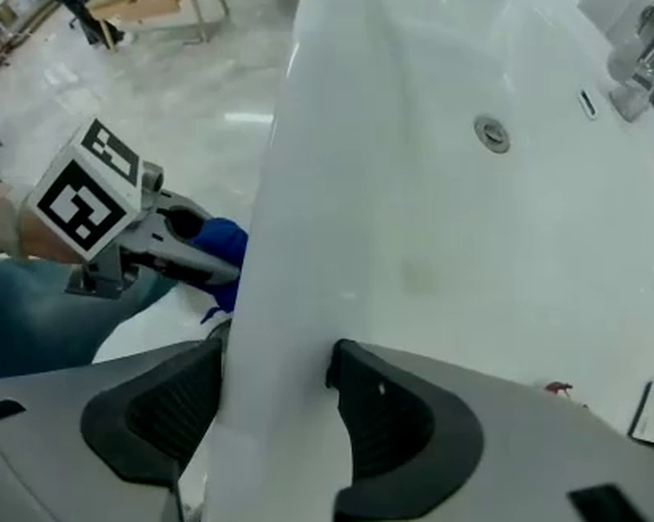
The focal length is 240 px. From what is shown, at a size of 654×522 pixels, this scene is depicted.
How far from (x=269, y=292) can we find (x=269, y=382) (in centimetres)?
3.7

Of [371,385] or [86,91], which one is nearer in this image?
[371,385]

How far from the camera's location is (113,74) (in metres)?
0.92

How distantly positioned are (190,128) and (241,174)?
0.40 meters

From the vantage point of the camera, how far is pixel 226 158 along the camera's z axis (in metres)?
0.91

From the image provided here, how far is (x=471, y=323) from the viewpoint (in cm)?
25.6

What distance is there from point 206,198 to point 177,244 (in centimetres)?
82.8

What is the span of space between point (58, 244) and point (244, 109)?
1.12m

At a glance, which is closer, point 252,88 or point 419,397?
point 419,397

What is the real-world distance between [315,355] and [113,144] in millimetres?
197

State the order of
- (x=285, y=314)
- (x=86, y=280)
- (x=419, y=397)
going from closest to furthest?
(x=419, y=397) → (x=285, y=314) → (x=86, y=280)

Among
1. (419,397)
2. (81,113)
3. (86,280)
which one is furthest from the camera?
(81,113)

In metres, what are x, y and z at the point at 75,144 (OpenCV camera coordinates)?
(-0.145, -0.066, 0.082)

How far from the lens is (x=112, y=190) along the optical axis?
105mm

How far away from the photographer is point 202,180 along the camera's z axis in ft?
2.91

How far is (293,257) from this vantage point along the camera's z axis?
3.85 inches

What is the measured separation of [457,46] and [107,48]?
2.40 m

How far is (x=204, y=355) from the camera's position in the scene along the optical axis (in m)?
0.08

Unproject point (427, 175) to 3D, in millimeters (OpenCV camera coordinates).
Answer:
(124, -99, 280)

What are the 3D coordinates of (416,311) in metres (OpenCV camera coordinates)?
(0.078, 0.044, 0.214)

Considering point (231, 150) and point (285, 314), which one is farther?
point (231, 150)

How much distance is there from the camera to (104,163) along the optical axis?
0.337ft

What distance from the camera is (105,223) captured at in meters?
0.11
